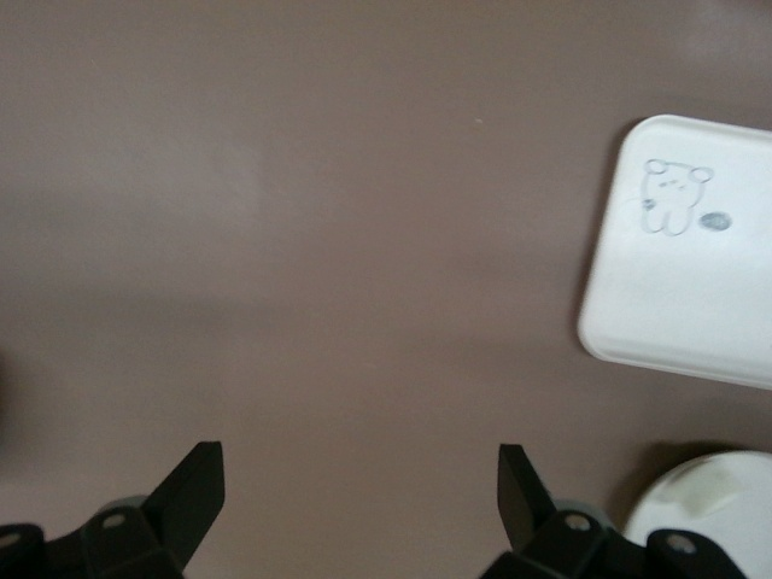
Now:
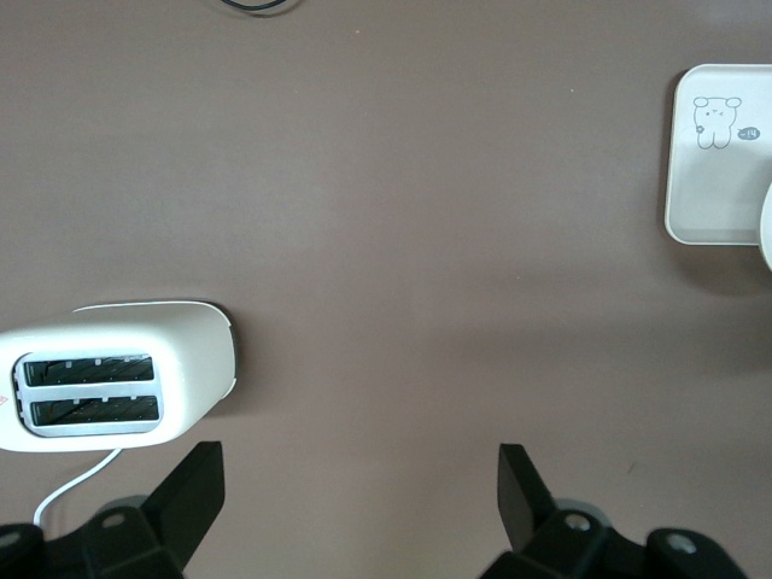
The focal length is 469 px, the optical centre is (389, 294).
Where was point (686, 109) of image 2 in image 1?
[634, 172]
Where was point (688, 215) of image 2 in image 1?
[614, 318]
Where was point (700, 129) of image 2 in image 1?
[649, 204]
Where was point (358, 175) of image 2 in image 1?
[168, 193]
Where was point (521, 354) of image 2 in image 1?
[363, 462]
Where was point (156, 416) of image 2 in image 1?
out of view
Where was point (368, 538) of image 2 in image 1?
out of view
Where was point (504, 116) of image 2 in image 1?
[378, 143]
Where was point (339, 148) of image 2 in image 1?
[145, 153]
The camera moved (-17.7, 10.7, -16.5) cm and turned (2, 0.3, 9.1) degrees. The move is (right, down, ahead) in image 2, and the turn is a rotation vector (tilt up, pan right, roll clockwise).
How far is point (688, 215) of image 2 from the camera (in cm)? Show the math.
In image 1: (614, 318)
Lens distortion: small
Corrected for the turn = (614, 318) rotated by (-2, -0.3, -9.1) degrees = (613, 299)
Shift in y = 299 - 215 = 84 px
Pixels from centre = 299 - 294 = 5 px
Depth = (focal length × move down - pixels from centre × move ahead) / shift = (469 × 10.7 - 5 × (-16.5)) / 84 = (5018.3 - (-82.5)) / 84 = 5100.8 / 84 = 60.7 cm
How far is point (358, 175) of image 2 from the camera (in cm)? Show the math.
In image 1: (168, 193)
Lens distortion: small
Corrected for the turn = (168, 193) rotated by (-2, -0.3, -9.1) degrees = (154, 246)
Shift in x = 154 - 358 = -204 px
Pixels from centre = 154 - 389 = -235 px
Depth = (focal length × move right - pixels from centre × move ahead) / shift = (469 × (-17.7) - (-235) × (-16.5)) / (-204) = (-8301.3 - 3877.5) / (-204) = -12178.8 / (-204) = 59.7 cm
